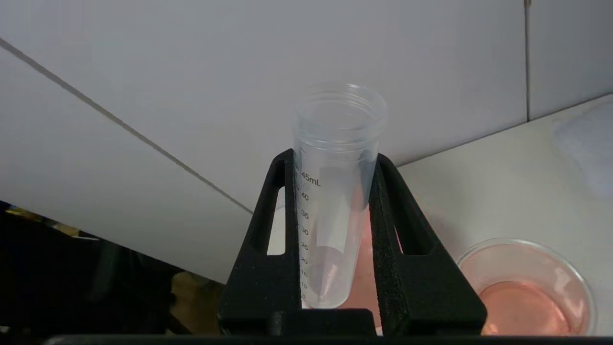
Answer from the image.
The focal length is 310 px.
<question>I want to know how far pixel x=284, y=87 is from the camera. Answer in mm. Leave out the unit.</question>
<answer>314</answer>
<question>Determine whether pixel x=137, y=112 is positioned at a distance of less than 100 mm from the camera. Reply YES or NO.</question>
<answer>NO</answer>
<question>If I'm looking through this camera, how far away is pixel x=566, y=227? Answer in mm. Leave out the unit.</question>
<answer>296</answer>
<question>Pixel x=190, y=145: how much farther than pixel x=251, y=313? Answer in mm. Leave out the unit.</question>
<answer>306</answer>
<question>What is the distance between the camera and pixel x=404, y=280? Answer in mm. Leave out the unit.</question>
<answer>72</answer>
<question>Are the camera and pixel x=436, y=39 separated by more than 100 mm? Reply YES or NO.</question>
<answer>YES</answer>
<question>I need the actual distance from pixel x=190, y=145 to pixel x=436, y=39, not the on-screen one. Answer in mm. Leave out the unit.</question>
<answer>289</answer>
